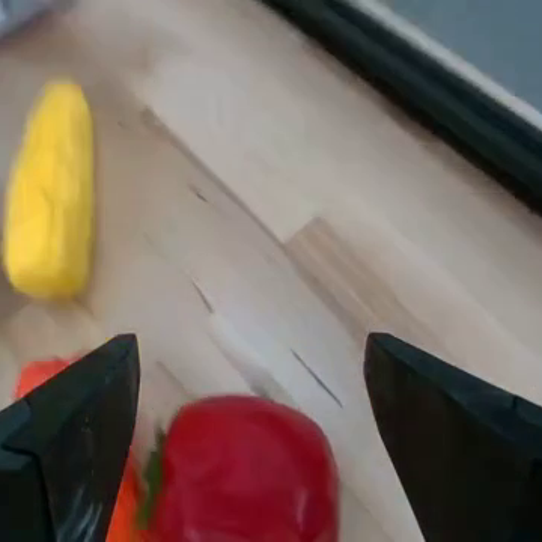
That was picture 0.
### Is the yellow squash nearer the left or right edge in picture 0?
left

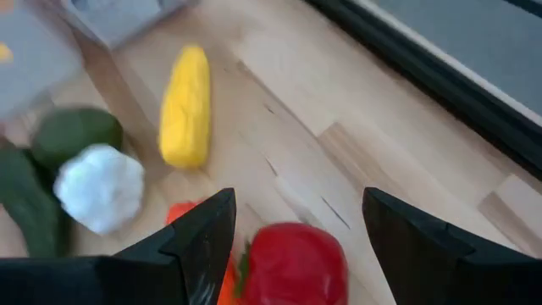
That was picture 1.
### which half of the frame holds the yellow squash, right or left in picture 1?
left

